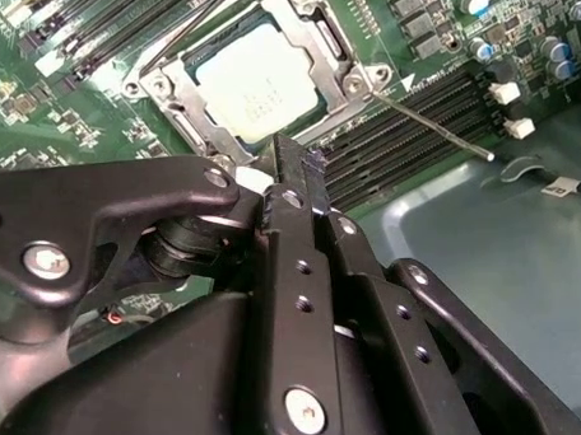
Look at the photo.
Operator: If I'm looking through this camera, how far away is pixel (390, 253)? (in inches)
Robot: About 9in
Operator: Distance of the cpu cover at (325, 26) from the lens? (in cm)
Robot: About 20cm
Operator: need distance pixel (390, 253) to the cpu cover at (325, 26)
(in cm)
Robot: About 11cm
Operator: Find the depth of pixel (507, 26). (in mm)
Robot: About 215mm
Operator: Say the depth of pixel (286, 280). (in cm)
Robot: About 9cm
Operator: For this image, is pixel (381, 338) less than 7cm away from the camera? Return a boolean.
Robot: False
